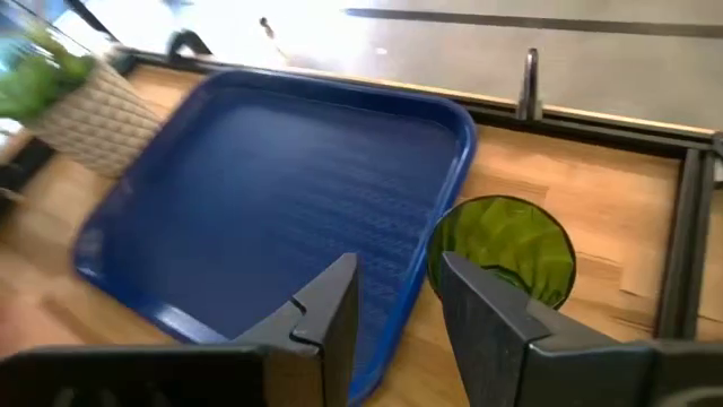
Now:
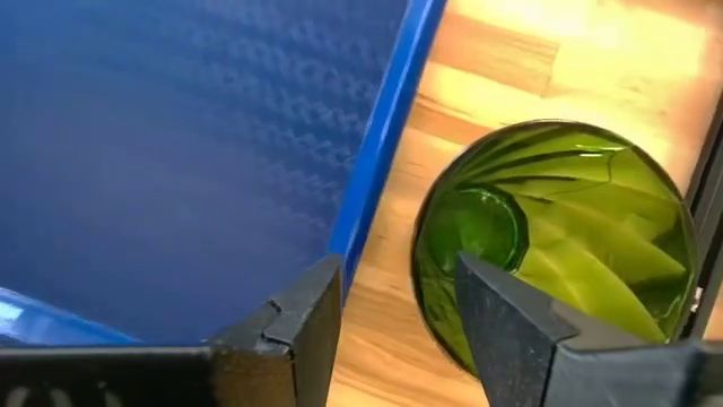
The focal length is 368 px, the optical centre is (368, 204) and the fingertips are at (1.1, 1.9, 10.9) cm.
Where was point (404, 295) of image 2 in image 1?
[444, 345]
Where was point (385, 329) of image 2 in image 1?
[431, 371]
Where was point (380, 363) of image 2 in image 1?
[425, 399]
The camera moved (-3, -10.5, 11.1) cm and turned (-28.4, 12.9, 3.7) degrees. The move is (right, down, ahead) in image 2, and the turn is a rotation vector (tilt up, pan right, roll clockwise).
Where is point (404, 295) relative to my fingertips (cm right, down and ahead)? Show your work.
In image 1: (444, 345)
Lens distortion: small
With the camera's turn undone = (444, 345) rotated by (28.4, -12.9, -3.7) degrees = (359, 152)
Shift in y = 152 − 295 = -143 px
Pixels from centre = 152 − 204 = -52 px
Depth = (focal length × move down − pixels from centre × move ahead) / shift = (368 × (-10.5) − (-52) × 11.1) / (-143) = (-3864 − (-577.2)) / (-143) = -3286.8 / (-143) = 23.0 cm
Right of the camera = (x − centre x) × depth / focal length = (404 − 368) × 23.0 / 368 = 2.2 cm
Down from the camera = (y − centre y) × depth / focal length = (295 − 204) × 23.0 / 368 = 5.7 cm
Offset = (right, down, depth) − fingertips = (2.2, 5.7, 23.0) − (1.1, 1.9, 10.9) = (1.1, 3.8, 12.1) cm
Between the fingers? no
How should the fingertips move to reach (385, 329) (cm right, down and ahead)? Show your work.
In image 1: (431, 371)
Lens distortion: small
With the camera's turn undone = (431, 371) rotated by (28.4, -12.9, -3.7) degrees = (348, 176)
Shift in y = 176 − 329 = -153 px
Pixels from centre = 176 − 204 = -28 px
Depth = (focal length × move down − pixels from centre × move ahead) / shift = (368 × (-10.5) − (-28) × 11.1) / (-153) = (-3864 − (-310.8)) / (-153) = -3553.2 / (-153) = 23.2 cm
Right of the camera = (x − centre x) × depth / focal length = (385 − 368) × 23.2 / 368 = 1.1 cm
Down from the camera = (y − centre y) × depth / focal length = (329 − 204) × 23.2 / 368 = 7.9 cm
Offset = (right, down, depth) − fingertips = (1.1, 7.9, 23.2) − (1.1, 1.9, 10.9) = (0.0, 6.0, 12.3) cm
Between the fingers? no
